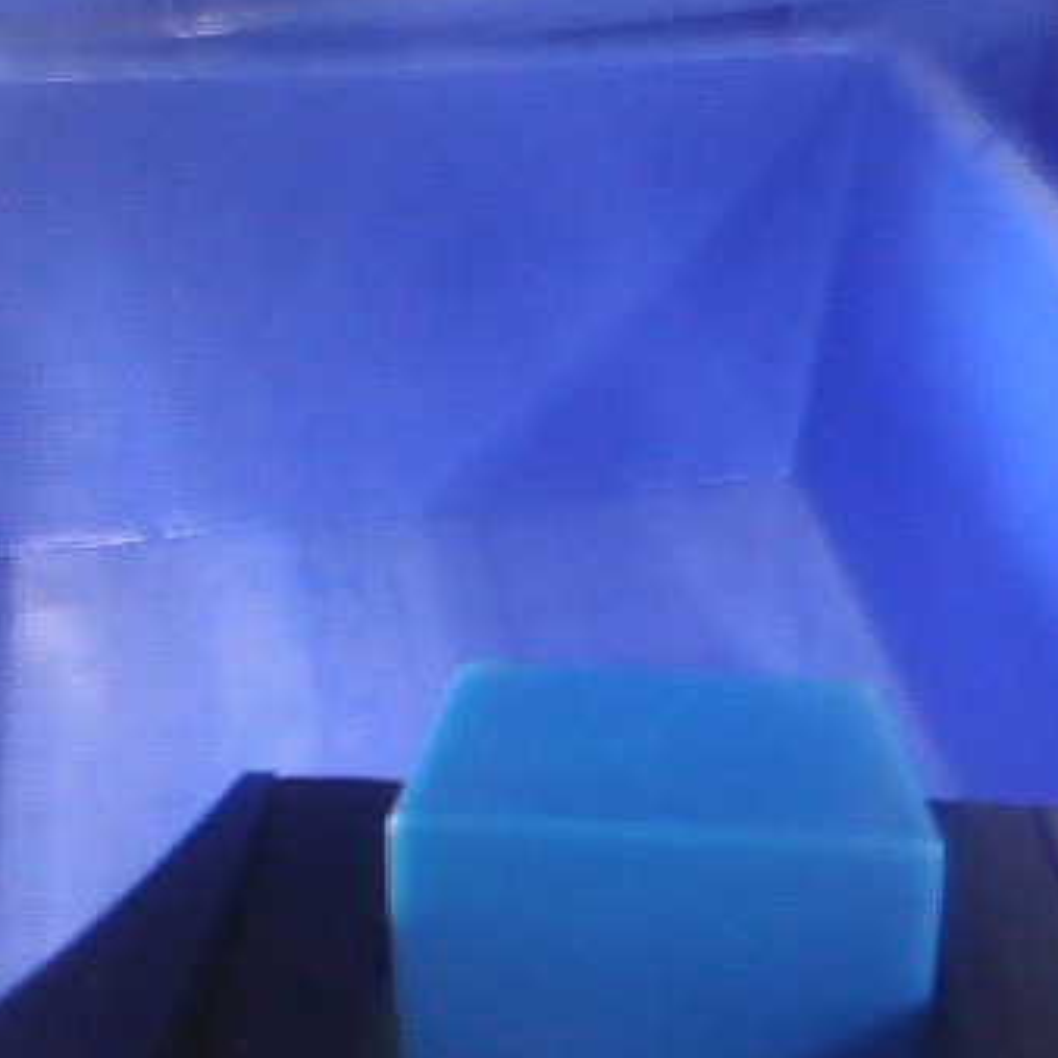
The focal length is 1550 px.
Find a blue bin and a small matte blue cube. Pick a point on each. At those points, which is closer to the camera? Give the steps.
Blue bin: at (123, 411), depth ≈ 49.8 cm
Small matte blue cube: at (665, 874), depth ≈ 9.3 cm
Compare the depths: 9.3 < 49.8
Answer: small matte blue cube
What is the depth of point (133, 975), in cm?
8.5
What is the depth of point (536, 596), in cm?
52.5
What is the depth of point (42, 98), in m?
0.44
